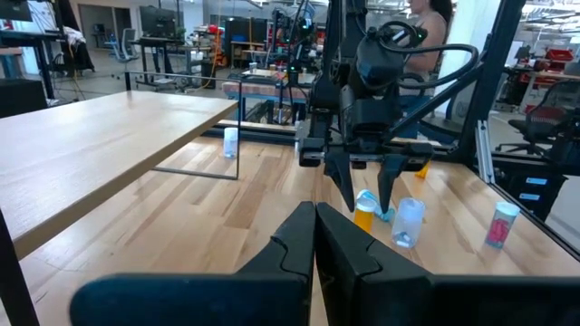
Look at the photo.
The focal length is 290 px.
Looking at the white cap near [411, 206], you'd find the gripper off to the left in this shot.
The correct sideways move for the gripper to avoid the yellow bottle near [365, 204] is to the left.
